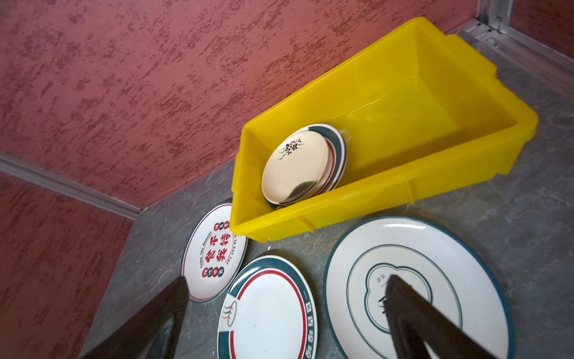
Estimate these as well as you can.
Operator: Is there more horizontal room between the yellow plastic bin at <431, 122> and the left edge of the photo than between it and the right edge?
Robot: yes
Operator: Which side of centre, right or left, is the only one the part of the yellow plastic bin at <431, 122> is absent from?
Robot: left
